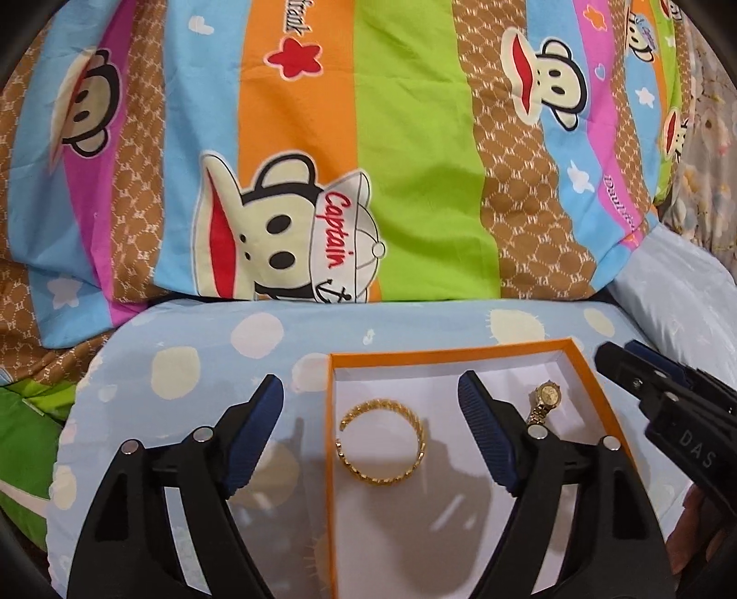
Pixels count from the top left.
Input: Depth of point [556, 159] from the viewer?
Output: 0.319 m.
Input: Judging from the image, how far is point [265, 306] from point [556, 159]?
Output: 0.446 m.
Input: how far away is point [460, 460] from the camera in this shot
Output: 0.157 m.
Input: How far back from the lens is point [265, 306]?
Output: 0.267 m.
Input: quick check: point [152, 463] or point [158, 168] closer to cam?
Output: Point [152, 463].
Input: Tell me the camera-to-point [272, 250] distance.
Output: 0.268 m.
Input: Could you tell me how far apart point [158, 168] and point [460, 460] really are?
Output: 0.433 m.
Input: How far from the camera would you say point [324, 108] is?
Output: 0.258 m.
